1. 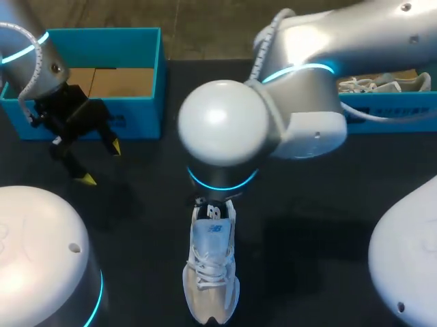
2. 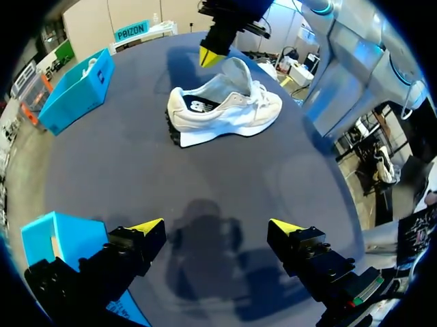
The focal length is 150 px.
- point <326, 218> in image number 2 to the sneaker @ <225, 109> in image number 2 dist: 35 centimeters
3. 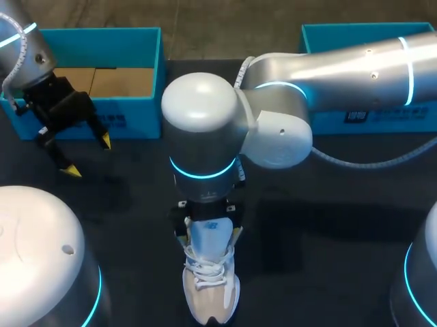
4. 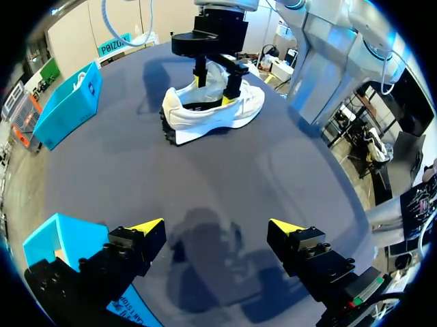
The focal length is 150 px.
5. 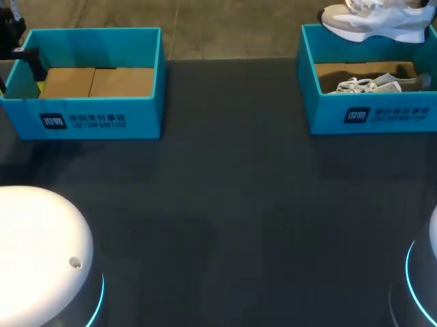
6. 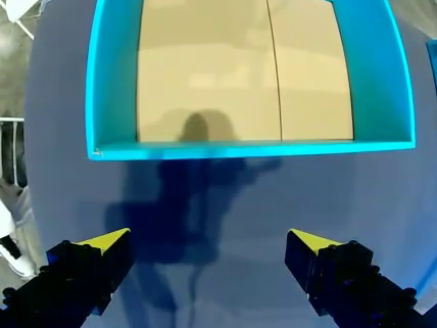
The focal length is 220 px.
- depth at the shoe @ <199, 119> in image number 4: 29 centimeters
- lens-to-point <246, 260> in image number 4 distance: 23 centimeters
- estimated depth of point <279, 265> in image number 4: 22 centimeters
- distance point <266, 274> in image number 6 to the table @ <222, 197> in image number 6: 17 centimeters
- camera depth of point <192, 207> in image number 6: 32 centimeters
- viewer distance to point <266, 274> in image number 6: 34 centimeters
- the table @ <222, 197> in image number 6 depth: 32 centimeters
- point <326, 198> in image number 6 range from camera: 34 centimeters
